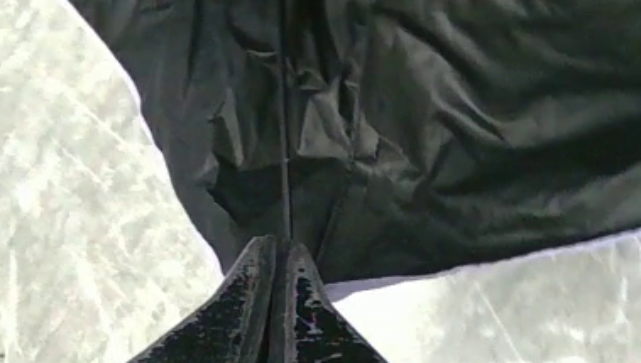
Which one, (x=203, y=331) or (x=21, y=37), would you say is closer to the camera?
(x=203, y=331)

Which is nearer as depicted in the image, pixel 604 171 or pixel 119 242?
pixel 604 171

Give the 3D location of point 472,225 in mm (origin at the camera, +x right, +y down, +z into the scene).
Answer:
(52, 15, 251)

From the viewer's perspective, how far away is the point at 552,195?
9.73 inches

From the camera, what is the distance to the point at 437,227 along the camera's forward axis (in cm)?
25.3

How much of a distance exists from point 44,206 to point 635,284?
27.6cm

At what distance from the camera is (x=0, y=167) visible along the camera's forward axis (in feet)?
1.219

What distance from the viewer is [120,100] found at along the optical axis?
1.161 feet

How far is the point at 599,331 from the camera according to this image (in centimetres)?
29.8

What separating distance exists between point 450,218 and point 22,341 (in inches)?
9.35

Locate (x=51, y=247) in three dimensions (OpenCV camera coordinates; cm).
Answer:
(-13.5, 3.3, 36.3)

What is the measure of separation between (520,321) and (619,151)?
9.3cm

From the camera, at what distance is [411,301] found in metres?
0.317

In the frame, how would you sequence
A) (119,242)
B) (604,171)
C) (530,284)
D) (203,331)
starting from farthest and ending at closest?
1. (119,242)
2. (530,284)
3. (604,171)
4. (203,331)

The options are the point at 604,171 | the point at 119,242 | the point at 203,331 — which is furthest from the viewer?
the point at 119,242

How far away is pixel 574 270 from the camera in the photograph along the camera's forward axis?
0.987ft

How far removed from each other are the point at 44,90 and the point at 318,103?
0.560 feet

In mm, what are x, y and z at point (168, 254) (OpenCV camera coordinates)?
(-72, 34, 347)

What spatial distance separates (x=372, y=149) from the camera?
0.855 ft

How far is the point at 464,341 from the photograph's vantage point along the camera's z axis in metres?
0.312

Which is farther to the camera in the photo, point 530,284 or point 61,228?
point 61,228

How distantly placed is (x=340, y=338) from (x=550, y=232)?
0.560 feet

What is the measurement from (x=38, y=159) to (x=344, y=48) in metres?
0.184
